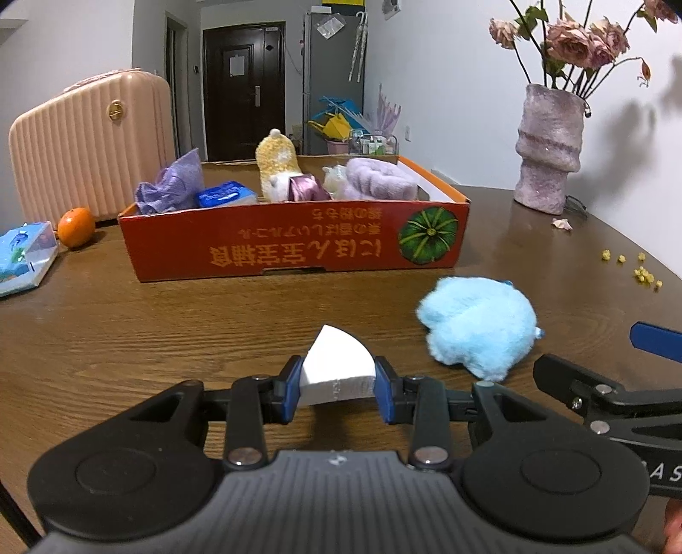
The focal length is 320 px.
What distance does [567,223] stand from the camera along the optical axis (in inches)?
17.24

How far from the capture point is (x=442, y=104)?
4.183ft

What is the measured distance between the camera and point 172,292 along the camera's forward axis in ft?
0.878

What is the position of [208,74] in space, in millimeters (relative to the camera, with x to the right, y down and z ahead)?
(-1882, -3030, 3574)

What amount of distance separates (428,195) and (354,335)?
22.1 centimetres

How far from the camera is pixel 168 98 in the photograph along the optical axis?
42.3 cm

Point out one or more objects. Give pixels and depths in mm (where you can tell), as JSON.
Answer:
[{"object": "red cardboard box", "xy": [294, 251], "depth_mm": 281}, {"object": "pink suitcase", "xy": [89, 145], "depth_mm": 335}, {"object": "white wedge-shaped sponge", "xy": [336, 369], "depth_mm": 143}, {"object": "tissue pack", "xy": [25, 255]}, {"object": "fluffy light-blue plush", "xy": [477, 325], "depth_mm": 190}]

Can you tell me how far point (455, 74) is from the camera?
109.8cm

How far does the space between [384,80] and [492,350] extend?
241.1 centimetres

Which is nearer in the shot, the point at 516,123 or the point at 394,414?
the point at 394,414

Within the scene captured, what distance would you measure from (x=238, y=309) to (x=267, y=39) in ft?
15.838

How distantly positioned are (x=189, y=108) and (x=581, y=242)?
13.888 ft

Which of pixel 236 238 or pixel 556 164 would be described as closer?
pixel 236 238

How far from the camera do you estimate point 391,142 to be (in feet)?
6.125

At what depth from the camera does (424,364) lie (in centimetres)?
20.5

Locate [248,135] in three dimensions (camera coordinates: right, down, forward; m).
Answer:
(-1.344, -2.223, 4.228)

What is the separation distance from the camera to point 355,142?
2009 mm

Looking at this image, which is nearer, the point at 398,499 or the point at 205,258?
the point at 398,499
